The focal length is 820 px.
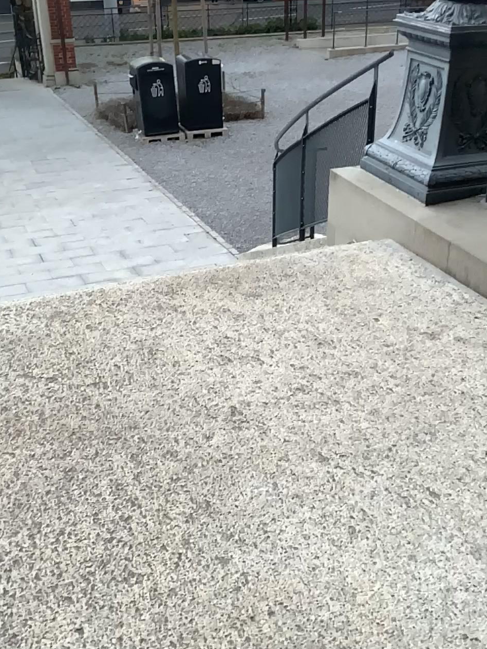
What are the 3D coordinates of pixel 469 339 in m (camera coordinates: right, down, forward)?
(0.84, 0.05, 2.99)

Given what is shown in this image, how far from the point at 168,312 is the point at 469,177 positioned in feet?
5.49

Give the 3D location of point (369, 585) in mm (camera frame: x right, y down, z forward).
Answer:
(295, 615, 1892)

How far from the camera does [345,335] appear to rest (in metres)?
3.05

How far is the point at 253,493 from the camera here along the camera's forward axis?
222cm

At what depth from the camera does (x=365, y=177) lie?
419cm

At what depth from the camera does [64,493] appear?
225 cm

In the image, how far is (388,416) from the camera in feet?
8.36

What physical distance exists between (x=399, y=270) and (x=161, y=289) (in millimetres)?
1045

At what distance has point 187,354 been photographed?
2945 millimetres

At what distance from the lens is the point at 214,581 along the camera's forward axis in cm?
192

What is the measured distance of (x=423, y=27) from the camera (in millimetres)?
3817

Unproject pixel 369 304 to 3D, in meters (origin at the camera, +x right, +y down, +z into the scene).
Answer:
(0.51, -0.08, 3.28)

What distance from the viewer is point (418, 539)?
2.03 m

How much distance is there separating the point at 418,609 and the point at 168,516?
0.69 metres
